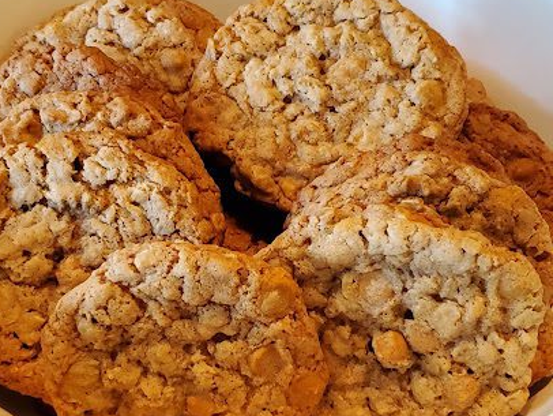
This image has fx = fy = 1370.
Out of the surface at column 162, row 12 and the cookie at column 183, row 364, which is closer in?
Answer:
cookie at column 183, row 364
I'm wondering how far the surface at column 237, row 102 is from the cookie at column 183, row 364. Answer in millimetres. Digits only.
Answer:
105
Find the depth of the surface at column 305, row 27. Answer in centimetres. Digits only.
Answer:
45.1
